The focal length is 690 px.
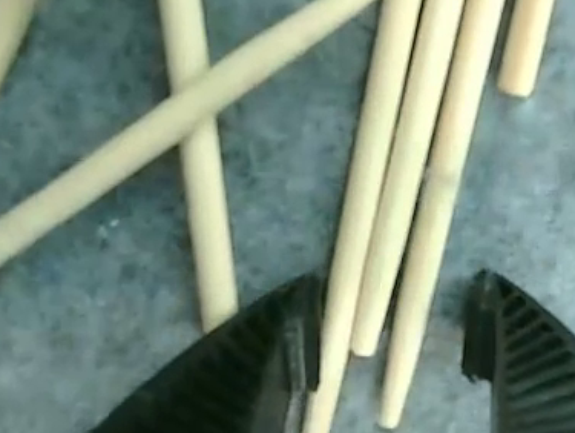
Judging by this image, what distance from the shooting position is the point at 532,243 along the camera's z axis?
0.129m

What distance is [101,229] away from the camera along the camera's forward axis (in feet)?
0.434

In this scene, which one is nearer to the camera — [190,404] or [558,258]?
[190,404]

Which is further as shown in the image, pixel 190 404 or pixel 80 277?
pixel 80 277

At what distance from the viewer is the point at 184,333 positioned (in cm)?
13.7

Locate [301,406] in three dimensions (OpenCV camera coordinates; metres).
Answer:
(0.003, 0.037, 0.140)

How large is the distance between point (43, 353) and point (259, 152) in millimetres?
55

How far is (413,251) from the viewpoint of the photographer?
0.423 ft

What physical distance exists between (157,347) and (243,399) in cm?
4.2

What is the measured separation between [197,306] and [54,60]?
5.1 cm

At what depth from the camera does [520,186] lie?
127mm

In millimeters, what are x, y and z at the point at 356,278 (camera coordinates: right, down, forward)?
(13, 12, 130)

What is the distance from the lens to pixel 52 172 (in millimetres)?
128

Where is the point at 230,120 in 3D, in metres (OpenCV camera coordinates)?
(-0.010, -0.017, 0.126)

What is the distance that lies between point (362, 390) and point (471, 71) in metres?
0.066

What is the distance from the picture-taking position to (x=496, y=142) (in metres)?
0.125

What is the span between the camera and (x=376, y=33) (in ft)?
0.393

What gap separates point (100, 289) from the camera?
0.135m

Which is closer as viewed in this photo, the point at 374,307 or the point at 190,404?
the point at 190,404

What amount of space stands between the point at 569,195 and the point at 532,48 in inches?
1.17

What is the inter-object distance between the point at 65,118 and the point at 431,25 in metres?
0.066
